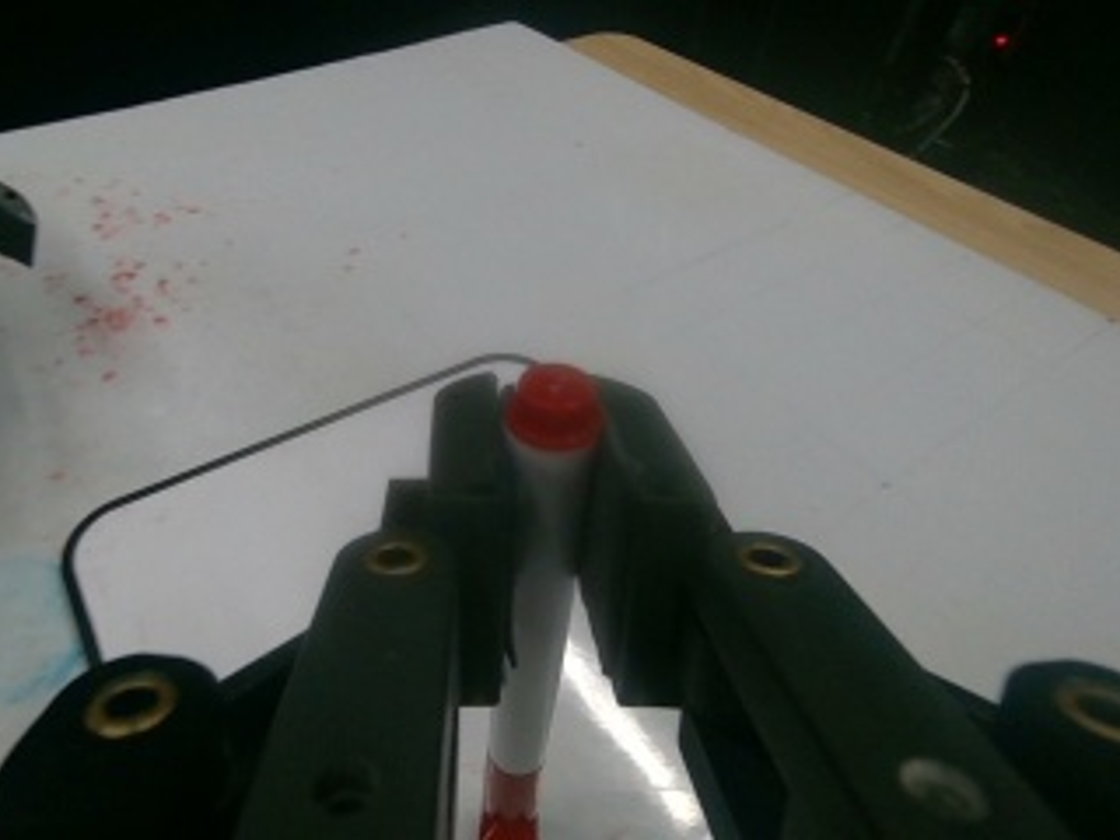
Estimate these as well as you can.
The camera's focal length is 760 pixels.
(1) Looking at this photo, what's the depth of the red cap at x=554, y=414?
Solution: Close to 8.8 cm.
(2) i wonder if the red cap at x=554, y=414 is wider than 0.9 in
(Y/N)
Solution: N
